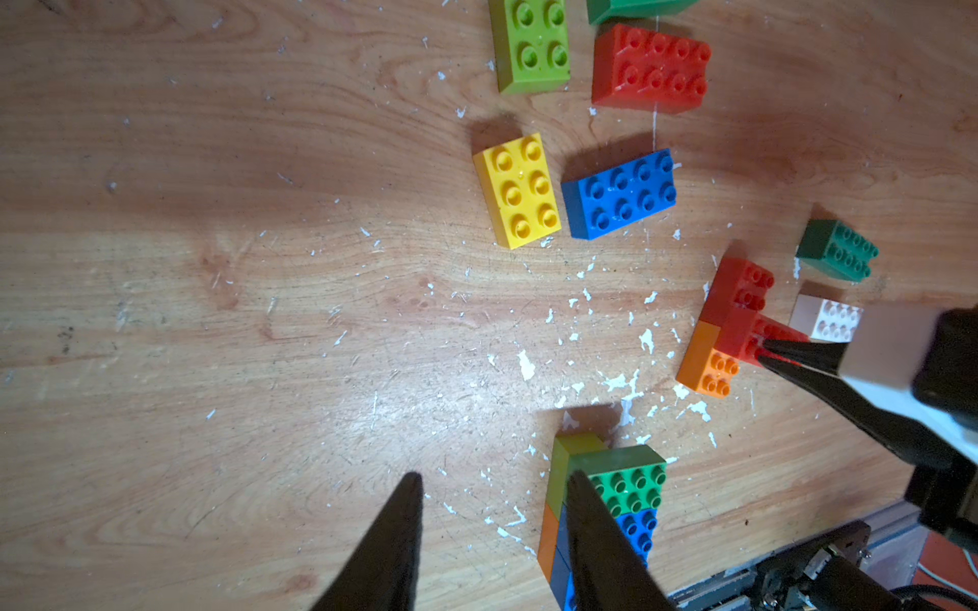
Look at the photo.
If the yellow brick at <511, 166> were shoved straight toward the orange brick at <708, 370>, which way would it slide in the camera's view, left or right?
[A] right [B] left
[A]
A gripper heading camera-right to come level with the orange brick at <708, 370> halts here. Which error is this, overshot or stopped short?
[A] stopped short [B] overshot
[A]
